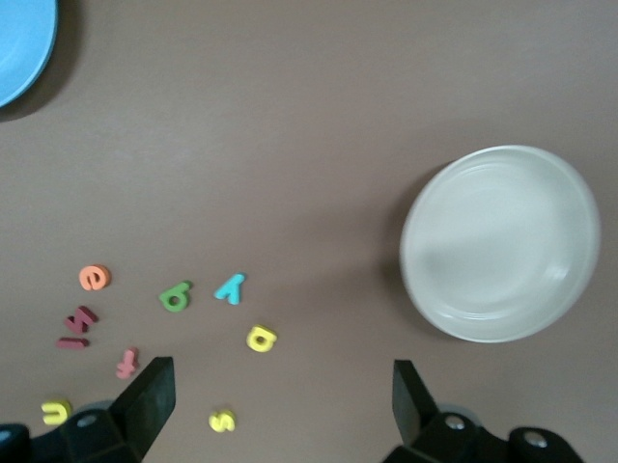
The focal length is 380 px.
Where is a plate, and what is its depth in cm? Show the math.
Pixel: (500, 238)
Opposite edges: (499, 147), (499, 341)
Size in the image = 341 - 147 = 194 px
Physical size ≈ 19.9 cm
Depth = focal length * physical size / size in the image = 380 * 19.9 / 194 = 39.0 cm
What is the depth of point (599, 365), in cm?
42.0
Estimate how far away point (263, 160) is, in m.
0.37
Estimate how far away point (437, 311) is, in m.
0.39
